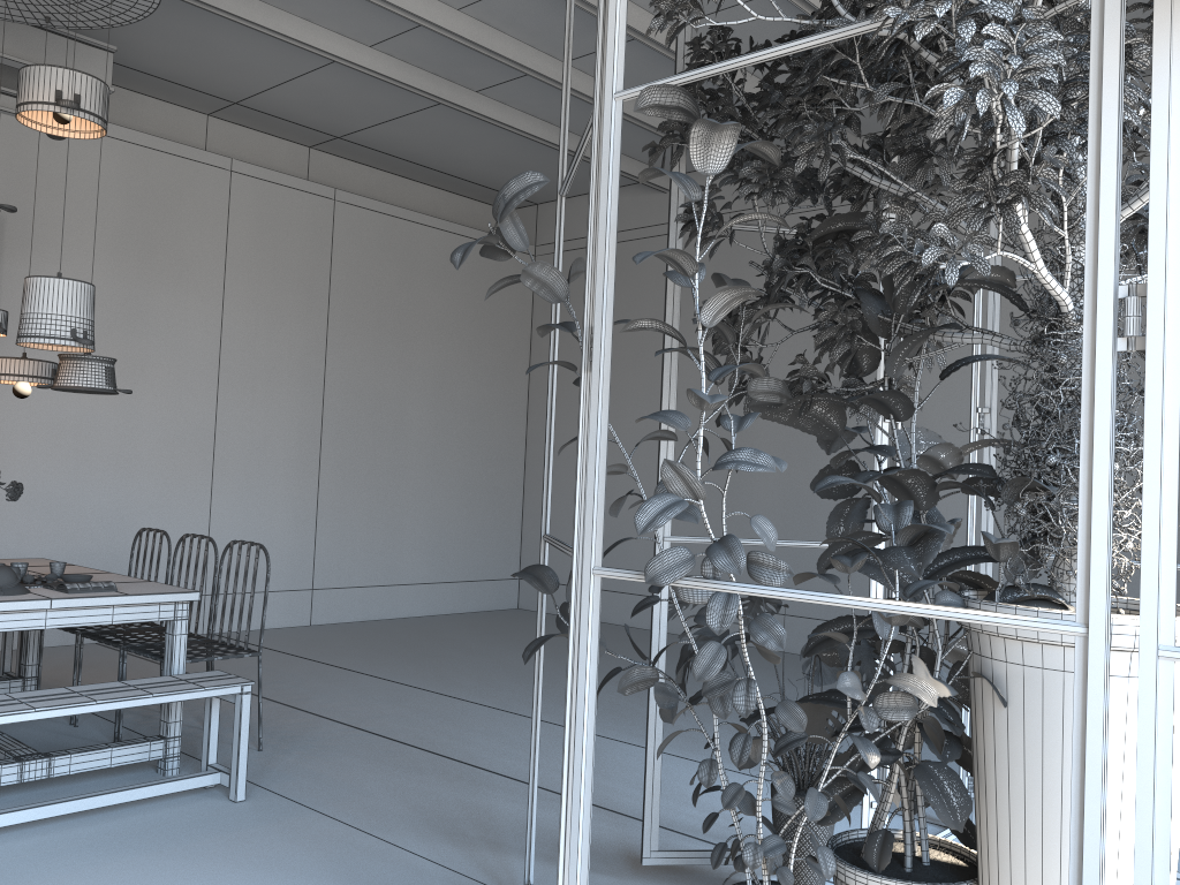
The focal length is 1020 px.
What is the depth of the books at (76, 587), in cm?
432.6
